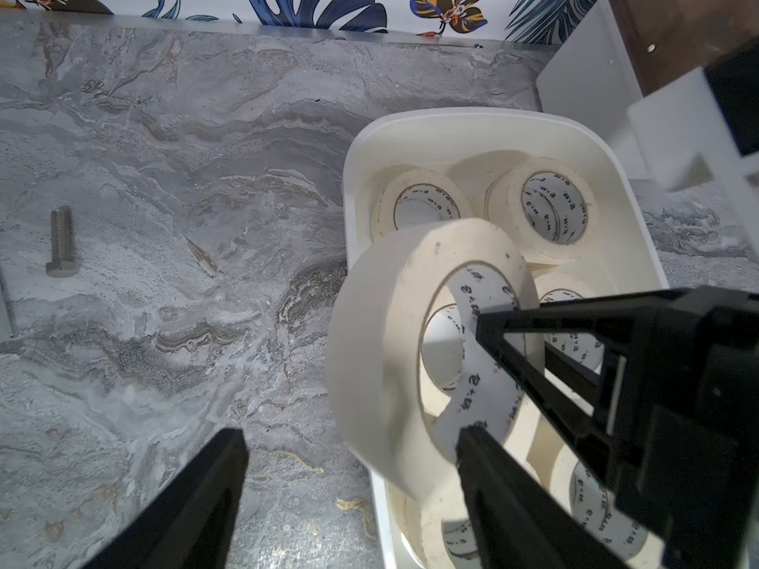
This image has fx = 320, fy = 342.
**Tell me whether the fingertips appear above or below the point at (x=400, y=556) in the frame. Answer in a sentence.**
In the frame, the fingertips are above the point at (x=400, y=556).

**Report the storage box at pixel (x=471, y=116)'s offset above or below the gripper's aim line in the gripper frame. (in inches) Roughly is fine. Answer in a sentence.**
For the arm to point straight at the storage box at pixel (x=471, y=116), its up/down shift in the end effector's frame is 3 inches up.

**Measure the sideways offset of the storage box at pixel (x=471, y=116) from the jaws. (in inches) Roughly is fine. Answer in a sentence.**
The arm's lateral step to align the jaws with the storage box at pixel (x=471, y=116) is 5 inches to the right.

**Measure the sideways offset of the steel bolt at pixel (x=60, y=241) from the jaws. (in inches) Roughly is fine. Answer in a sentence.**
The arm's lateral step to align the jaws with the steel bolt at pixel (x=60, y=241) is 11 inches to the left.

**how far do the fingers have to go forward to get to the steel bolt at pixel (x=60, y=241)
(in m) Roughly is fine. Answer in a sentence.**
Looking down the gripper's axis, the fingertips are behind the steel bolt at pixel (x=60, y=241) by 0.23 meters.

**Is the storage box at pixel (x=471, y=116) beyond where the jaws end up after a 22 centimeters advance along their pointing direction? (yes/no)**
yes

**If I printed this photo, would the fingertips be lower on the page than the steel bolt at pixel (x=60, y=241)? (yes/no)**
Yes.

